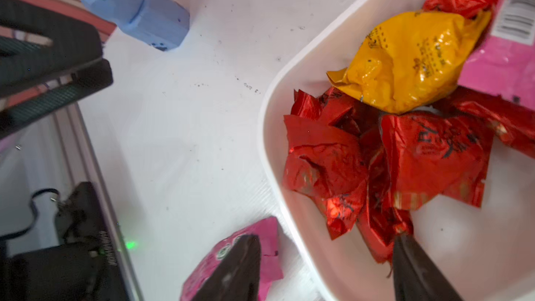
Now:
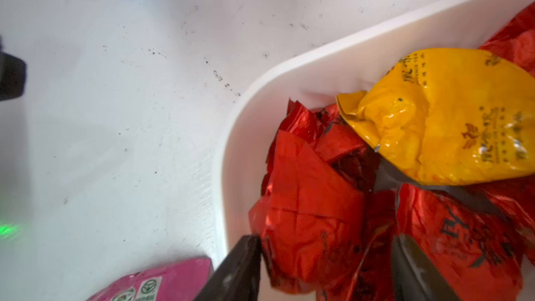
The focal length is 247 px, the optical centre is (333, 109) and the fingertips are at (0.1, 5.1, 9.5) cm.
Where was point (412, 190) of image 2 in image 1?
[392, 119]
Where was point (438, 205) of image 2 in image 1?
[413, 123]
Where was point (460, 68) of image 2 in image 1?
[402, 26]
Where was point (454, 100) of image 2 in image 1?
[404, 48]
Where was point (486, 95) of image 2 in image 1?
[418, 35]
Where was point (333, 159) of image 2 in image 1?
[332, 122]
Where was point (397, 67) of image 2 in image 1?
[365, 41]
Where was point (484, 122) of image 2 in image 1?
[421, 53]
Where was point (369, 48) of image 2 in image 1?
[344, 31]
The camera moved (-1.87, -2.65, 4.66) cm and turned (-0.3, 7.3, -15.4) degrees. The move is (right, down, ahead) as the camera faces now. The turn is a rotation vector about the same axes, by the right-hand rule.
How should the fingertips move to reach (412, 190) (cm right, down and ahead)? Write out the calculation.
Match in image 1: (392, 119)
Lens distortion: small, but non-square pixels can throw off triangulation
Depth ≈ 11.7 cm
Right of the camera ≈ 3.7 cm
Down from the camera ≈ 3.6 cm
Offset = (right, down, depth) − fingertips = (3.7, 3.6, 11.7) − (0.1, 5.1, 9.5) = (3.6, -1.5, 2.2) cm
Would the fingertips close on that exact spot? no
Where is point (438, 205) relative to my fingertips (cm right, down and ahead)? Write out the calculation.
Match in image 1: (413, 123)
Lens distortion: small
Without the rotation = (413, 123) rotated by (0.3, -7.3, 15.4) degrees = (374, 137)
Disparity in y = 137 − 205 = -68 px
Pixels from centre = 137 − 109 = 28 px
Depth = (focal length × move down − pixels from centre × move ahead) ÷ disparity = (247 × (-2.65) − 28 × 4.66) ÷ (-68) = (-654.55 − 130.48) ÷ (-68) = -785.03 ÷ (-68) = 11.5 cm
Right of the camera ≈ 4.9 cm
Down from the camera ≈ 4.2 cm
Offset = (right, down, depth) − fingertips = (4.9, 4.2, 11.5) − (0.1, 5.1, 9.5) = (4.8, -0.9, 2.0) cm
Would the fingertips close on that exact spot? no
